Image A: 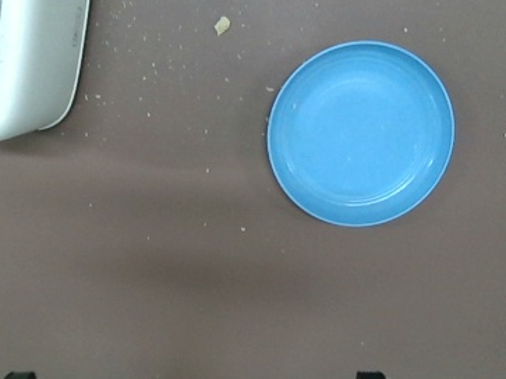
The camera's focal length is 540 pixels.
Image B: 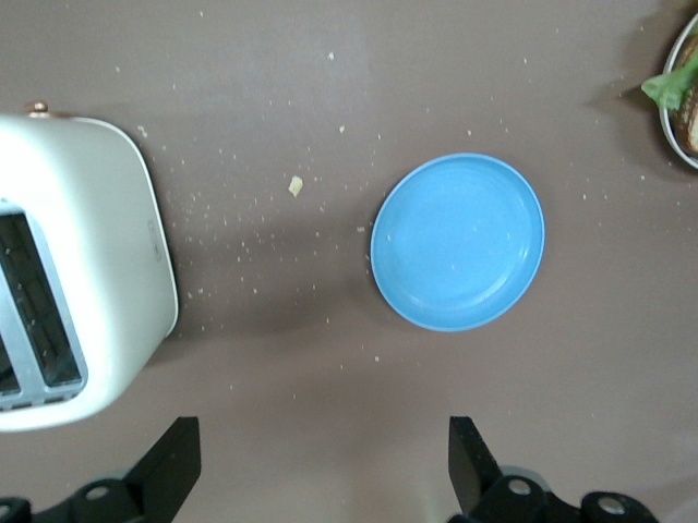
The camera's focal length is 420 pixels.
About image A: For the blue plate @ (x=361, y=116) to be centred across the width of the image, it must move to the left.
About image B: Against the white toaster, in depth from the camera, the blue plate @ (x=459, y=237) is farther.
